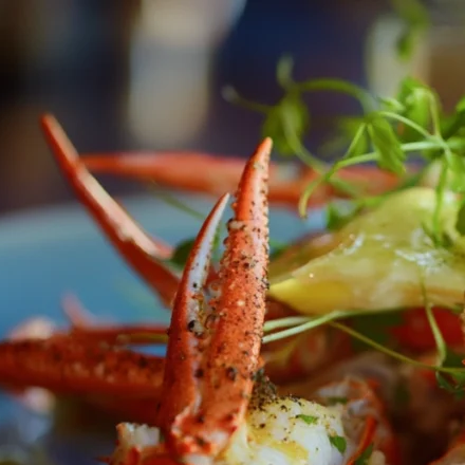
Of the crab leg at (228, 175) and the orange crab claw at (204, 373), the one sitting further away is the crab leg.
The distance separating the crab leg at (228, 175) and the orange crab claw at (204, 373) is roughly 14.1 cm.
